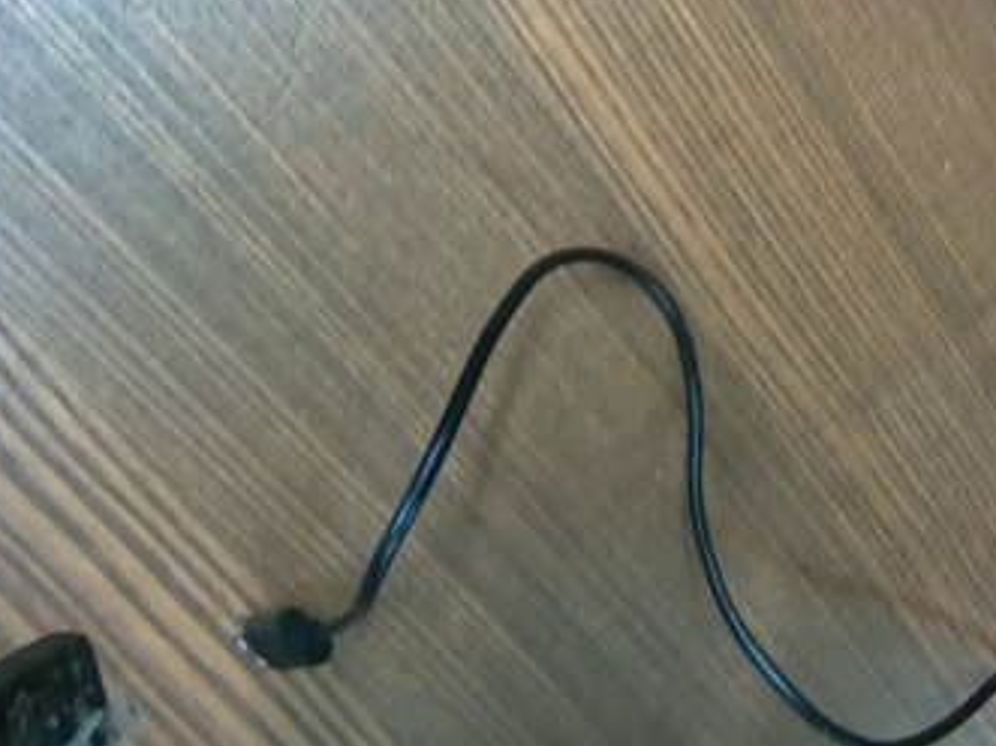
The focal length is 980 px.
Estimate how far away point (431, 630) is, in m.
0.232
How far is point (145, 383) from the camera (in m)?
0.209
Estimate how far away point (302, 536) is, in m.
0.222
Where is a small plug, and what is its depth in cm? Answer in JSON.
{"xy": [287, 639], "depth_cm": 22.4}
